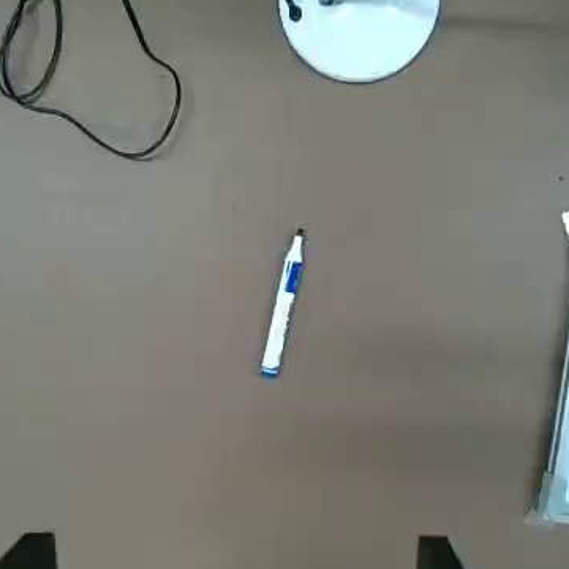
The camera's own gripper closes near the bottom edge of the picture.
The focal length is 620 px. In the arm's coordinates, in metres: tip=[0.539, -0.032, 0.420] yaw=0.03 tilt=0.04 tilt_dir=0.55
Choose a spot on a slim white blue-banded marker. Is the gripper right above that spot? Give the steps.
Slim white blue-banded marker: pixel (293, 261)
Spot straight below the gripper: (256, 352)
Error right in the picture: about 0.033 m
Error up in the picture: about 0.082 m
Picture right, in the arm's axes = (cos(yaw), sin(yaw)) = (cos(0.03), sin(0.03)) = (1.000, 0.030)
Picture up, in the arm's axes = (-sin(yaw), cos(yaw)) = (-0.030, 1.000)
Move = error right * picture right + error up * picture up = 0.033 * (1.000, 0.030) + 0.082 * (-0.030, 1.000) = (0.031, 0.083) m
Goal = tip + move = (0.539, -0.032) + (0.031, 0.083) = (0.570, 0.051) m
Distance to move = sqrt(0.031^2 + 0.083^2) = 0.089 m
Lined up (within 0.02 m)? 0.089 >= 0.02, so no
